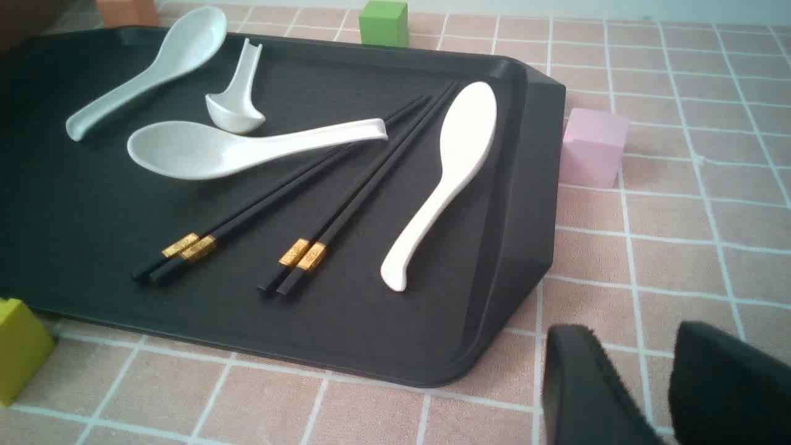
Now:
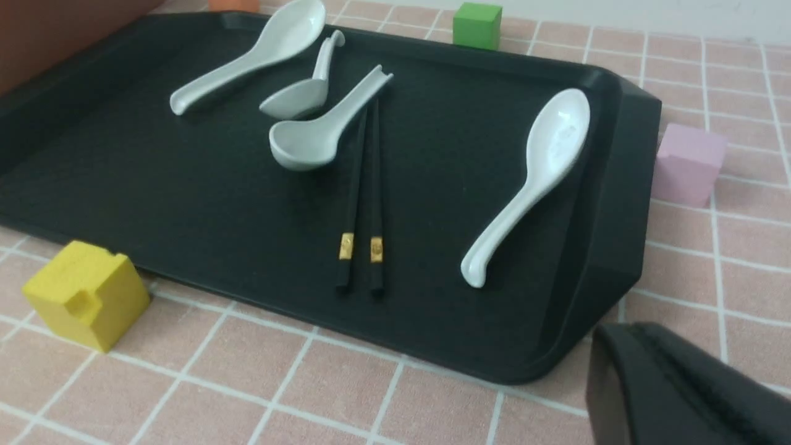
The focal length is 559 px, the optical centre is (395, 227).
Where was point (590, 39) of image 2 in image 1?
[497, 29]
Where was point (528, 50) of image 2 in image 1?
[437, 45]
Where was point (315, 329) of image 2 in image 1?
[233, 354]
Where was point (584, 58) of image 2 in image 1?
[493, 48]
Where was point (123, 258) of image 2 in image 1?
[17, 302]
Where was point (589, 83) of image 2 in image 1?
[498, 74]
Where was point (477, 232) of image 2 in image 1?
[396, 234]
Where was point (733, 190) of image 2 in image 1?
[640, 168]
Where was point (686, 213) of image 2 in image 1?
[597, 194]
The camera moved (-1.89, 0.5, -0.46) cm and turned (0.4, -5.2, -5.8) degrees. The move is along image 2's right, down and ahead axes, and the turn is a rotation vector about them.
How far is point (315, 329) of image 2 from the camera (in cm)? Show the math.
Same point in image 1: (233, 354)
Lens distortion: small
With the camera's turn undone = (233, 354) rotated by (-0.4, 5.2, 5.8) degrees = (275, 341)
Disparity in x = 275 - 315 = -40 px
Pixels from centre = 275 - 395 = -120 px
Depth = (focal length × move right - pixels from centre × move ahead) / disparity = (559 × (-1.89) - (-120) × (-0.46)) / (-40) = (-1056.51 - 55.2) / (-40) = -1111.71 / (-40) = 27.8 cm
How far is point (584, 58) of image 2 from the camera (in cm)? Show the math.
Same point in image 1: (493, 48)
Lens distortion: small
With the camera's turn undone = (493, 48) rotated by (-0.4, 5.2, 5.8) degrees = (564, 62)
Disparity in x = 564 - 584 = -20 px
Pixels from centre = 564 - 395 = 169 px
Depth = (focal length × move right - pixels from centre × move ahead) / disparity = (559 × (-1.89) - 169 × (-0.46)) / (-20) = (-1056.51 - (-77.74)) / (-20) = -978.77 / (-20) = 48.9 cm
